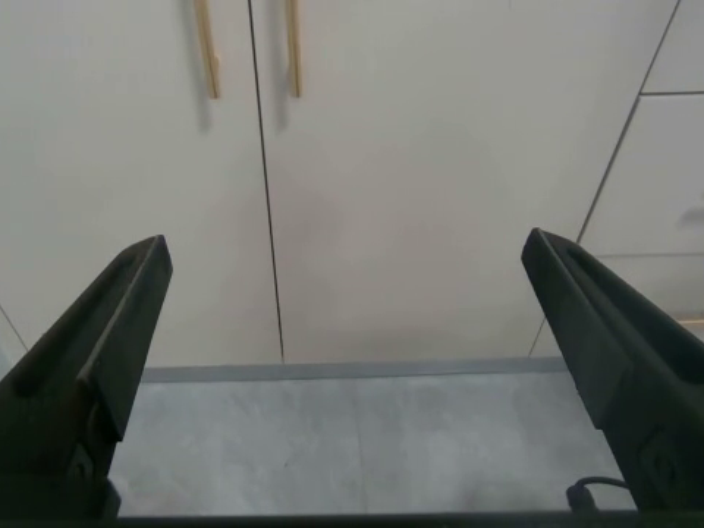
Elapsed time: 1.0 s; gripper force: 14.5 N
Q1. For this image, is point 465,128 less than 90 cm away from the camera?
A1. yes

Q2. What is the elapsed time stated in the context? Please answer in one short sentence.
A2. The elapsed time is 1.0 s.

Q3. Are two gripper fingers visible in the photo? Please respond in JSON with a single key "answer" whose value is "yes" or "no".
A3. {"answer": "yes"}

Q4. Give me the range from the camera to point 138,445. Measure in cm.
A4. Along the camera's viewing axis, point 138,445 is 74.9 cm out.

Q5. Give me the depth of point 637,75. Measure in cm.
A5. The distance between the lens and point 637,75 is 50.7 cm.

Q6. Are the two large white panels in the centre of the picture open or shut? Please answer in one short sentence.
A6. The two large white panels are shut.

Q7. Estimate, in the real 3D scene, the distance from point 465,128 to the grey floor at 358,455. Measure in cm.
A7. The 3D distance between point 465,128 and the grey floor at 358,455 comes to 52.5 cm.

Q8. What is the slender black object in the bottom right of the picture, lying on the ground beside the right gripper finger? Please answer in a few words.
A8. A black cable

